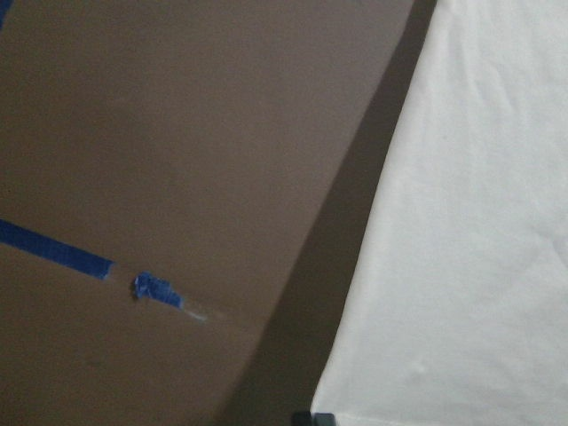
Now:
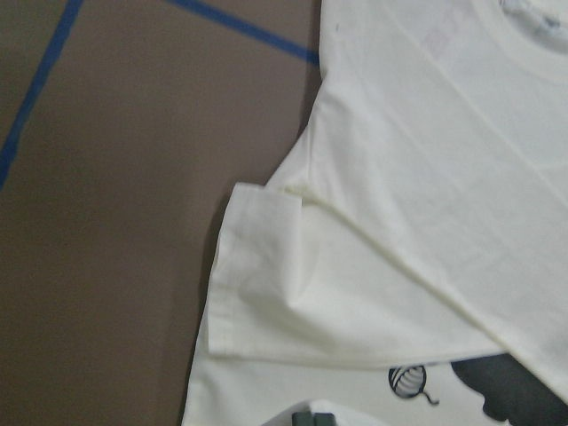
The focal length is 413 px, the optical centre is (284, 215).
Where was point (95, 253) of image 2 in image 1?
out of view
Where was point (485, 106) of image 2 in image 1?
out of view
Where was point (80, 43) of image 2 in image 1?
out of view
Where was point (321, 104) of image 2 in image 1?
out of view
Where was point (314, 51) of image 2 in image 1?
out of view
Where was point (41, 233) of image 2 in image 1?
out of view
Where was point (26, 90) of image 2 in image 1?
out of view
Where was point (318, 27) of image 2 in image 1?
out of view
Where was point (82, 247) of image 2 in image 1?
out of view
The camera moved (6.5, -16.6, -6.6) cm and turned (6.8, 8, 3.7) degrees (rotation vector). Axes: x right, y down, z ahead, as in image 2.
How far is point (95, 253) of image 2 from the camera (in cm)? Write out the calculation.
Match in image 1: out of view, so can't triangulate
Depth ≈ 27.9 cm
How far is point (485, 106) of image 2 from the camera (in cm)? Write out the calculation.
Match in image 1: out of view, so can't triangulate
Depth ≈ 35.7 cm
